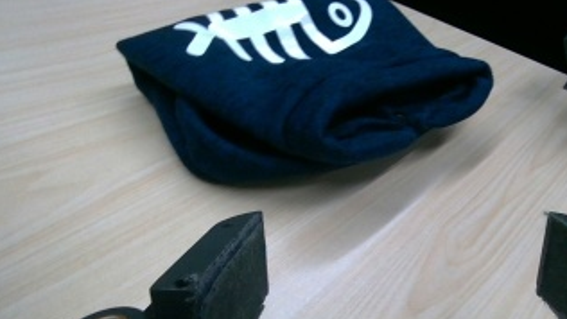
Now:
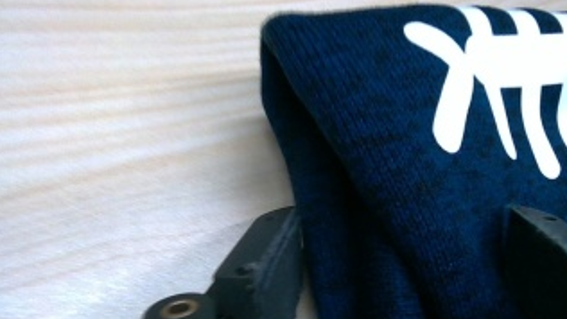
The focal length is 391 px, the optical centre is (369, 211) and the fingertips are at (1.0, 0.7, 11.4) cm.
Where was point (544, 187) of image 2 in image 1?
[272, 66]
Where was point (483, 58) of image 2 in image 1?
[220, 30]
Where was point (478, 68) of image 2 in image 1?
[218, 34]
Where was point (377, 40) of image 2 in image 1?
[168, 35]
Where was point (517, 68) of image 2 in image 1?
[243, 30]
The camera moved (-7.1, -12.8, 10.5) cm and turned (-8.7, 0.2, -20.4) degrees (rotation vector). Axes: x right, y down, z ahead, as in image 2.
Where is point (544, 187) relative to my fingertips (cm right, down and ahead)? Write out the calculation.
Match in image 1: (272, 66)
Lens distortion: small
With the camera's turn undone = (272, 66) rotated by (8.7, -0.2, 20.4) degrees = (335, -33)
Shift in y = -33 - 187 = -220 px
Pixels from centre = -33 - 211 = -244 px
Depth = (focal length × move down - pixels from centre × move ahead) / shift = (391 × (-12.8) - (-244) × 10.5) / (-220) = (-5004.8 - (-2562)) / (-220) = -2442.8 / (-220) = 11.1 cm
Right of the camera = (x - centre x) × depth / focal length = (544 - 369) × 11.1 / 391 = 5.0 cm
Down from the camera = (y - centre y) × depth / focal length = (187 - 211) × 11.1 / 391 = -0.7 cm
Offset = (right, down, depth) - fingertips = (5.0, -0.7, 11.1) - (1.0, 0.7, 11.4) = (4.0, -1.4, -0.3) cm
Would closing now pinch that exact spot? maybe
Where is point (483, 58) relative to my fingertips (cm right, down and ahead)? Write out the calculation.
Match in image 1: (220, 30)
Lens distortion: small
With the camera's turn undone = (220, 30) rotated by (8.7, -0.2, 20.4) degrees = (295, -94)
Shift in x = 295 - 483 = -188 px
Pixels from centre = 295 - 369 = -74 px
Depth = (focal length × move right - pixels from centre × move ahead) / shift = (391 × (-7.1) - (-74) × 10.5) / (-188) = (-2776.1 - (-777)) / (-188) = -1999.1 / (-188) = 10.6 cm
Right of the camera = (x - centre x) × depth / focal length = (483 - 369) × 10.6 / 391 = 3.1 cm
Down from the camera = (y - centre y) × depth / focal length = (58 - 211) × 10.6 / 391 = -4.1 cm
Offset = (right, down, depth) - fingertips = (3.1, -4.1, 10.6) - (1.0, 0.7, 11.4) = (2.1, -4.8, -0.8) cm
Would closing now pinch that exact spot? no
